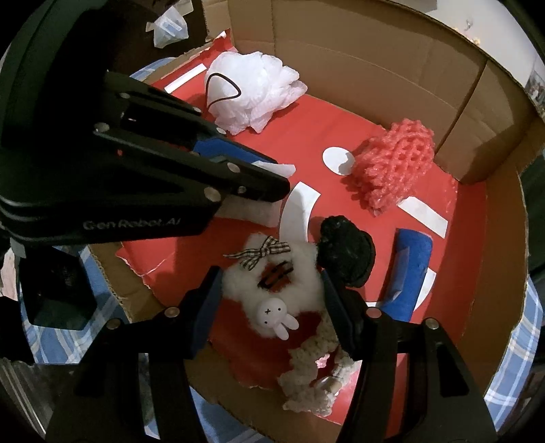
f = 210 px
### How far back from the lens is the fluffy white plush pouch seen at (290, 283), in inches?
I'd estimate 4.4 in.

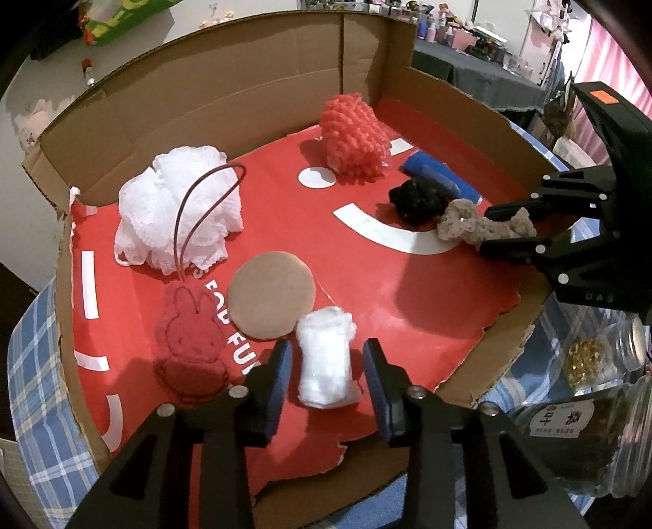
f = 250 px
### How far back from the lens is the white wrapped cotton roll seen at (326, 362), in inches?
I'd estimate 4.5 in.

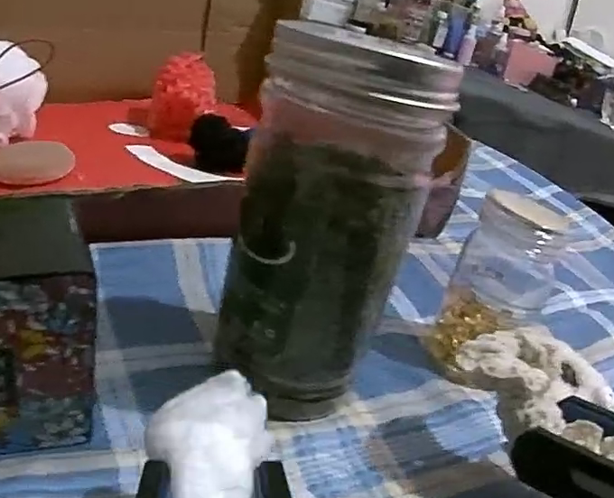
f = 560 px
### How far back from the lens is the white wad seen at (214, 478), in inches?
I'd estimate 4.2 in.

